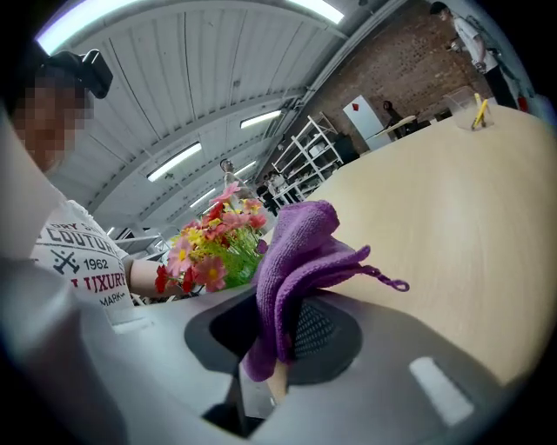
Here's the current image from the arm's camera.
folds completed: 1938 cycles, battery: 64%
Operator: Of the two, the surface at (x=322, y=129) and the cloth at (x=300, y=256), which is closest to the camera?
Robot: cloth at (x=300, y=256)
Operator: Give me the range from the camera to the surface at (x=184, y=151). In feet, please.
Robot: 6.9
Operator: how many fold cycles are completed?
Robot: 1938 cycles
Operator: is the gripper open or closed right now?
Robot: It's closed on a piece of purple fabric.
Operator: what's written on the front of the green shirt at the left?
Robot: The shirt is white; its text includes "1962" and "LUXURY".
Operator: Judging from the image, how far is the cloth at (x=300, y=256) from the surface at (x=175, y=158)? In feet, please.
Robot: 9.8
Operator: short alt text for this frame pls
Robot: Wrist view of a gripper holding purple cloth by a table
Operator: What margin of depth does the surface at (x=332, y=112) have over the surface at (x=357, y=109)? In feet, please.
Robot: 3.0
